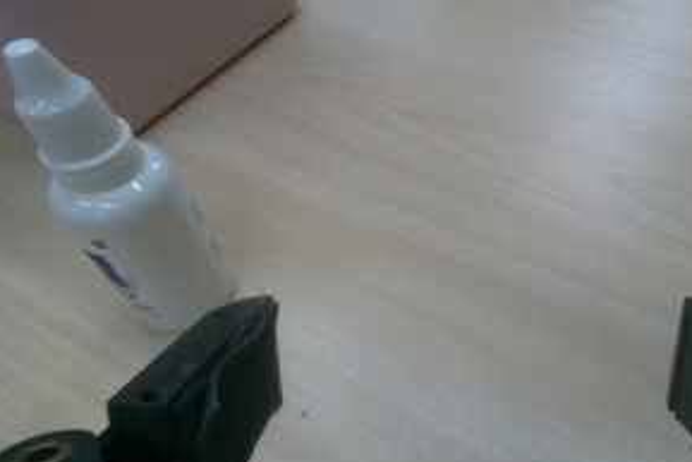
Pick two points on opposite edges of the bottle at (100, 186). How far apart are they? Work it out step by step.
Actual span: about 2.8 cm
Endpoints: (61, 218), (152, 145)
Span in pixels = sqrt((152 - 61)^2 + (218 - 145)^2) = 117 px
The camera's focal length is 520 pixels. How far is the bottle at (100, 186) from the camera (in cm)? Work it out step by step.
Depth = focal length * actual span / span in pixels = 520 * 2.8 / 117 = 12.4 cm
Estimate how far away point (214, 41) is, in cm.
24.2
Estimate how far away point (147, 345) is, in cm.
15.9
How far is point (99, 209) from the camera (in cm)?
12.1
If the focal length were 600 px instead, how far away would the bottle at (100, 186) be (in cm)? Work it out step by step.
Depth = focal length * actual span / span in pixels = 600 * 2.8 / 117 = 14.4 cm
